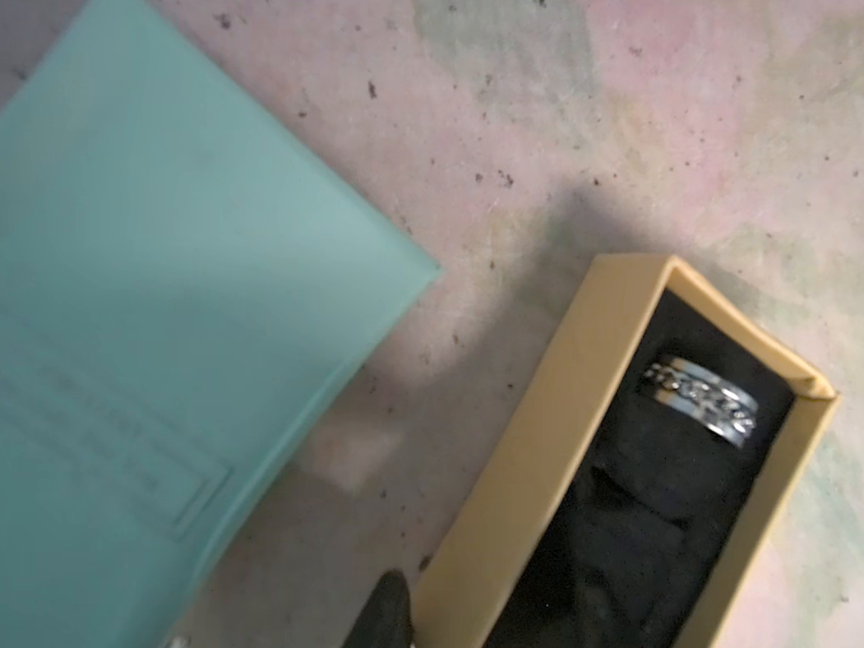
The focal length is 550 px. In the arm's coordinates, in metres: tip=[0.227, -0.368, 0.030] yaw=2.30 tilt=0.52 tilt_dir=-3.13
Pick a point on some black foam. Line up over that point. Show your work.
Black foam: pixel (641, 505)
Where the gripper would land: (491, 577)
Gap right in the image ≈ 0.027 m
Gap up in the image ≈ 0.009 m
Image right, in the arm's axes = (cos(yaw), sin(yaw)) = (cos(2.30), sin(2.30)) = (-0.666, 0.746)
Image up, in the arm's axes = (-sin(yaw), cos(yaw)) = (-0.746, -0.666)
Move = gap right * image right + gap up * image up = 0.027 * (-0.666, 0.746) + 0.009 * (-0.746, -0.666) = (-0.025, 0.014) m
Goal = tip + move = (0.227, -0.368) + (-0.025, 0.014) = (0.202, -0.354) m
Distance to move = sqrt((-0.025)^2 + 0.014^2) = 0.029 m
Lined up already (within 0.02 m)? 0.029 >= 0.02, so no
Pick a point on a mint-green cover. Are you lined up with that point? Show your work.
Mint-green cover: pixel (62, 335)
Where the gripper would land: (491, 577)
Gap right in the image ≈ -0.056 m
Gap up in the image ≈ 0.046 m
Image right, in the arm's axes = (cos(yaw), sin(yaw)) = (cos(2.30), sin(2.30)) = (-0.666, 0.746)
Image up, in the arm's axes = (-sin(yaw), cos(yaw)) = (-0.746, -0.666)
Move = gap right * image right + gap up * image up = -0.056 * (-0.666, 0.746) + 0.046 * (-0.746, -0.666) = (0.003, -0.072) m
Goal = tip + move = (0.227, -0.368) + (0.003, -0.072) = (0.230, -0.440) m
Distance to move = sqrt(0.003^2 + (-0.072)^2) = 0.072 m
Lined up (within 0.02 m)? 0.072 >= 0.02, so no
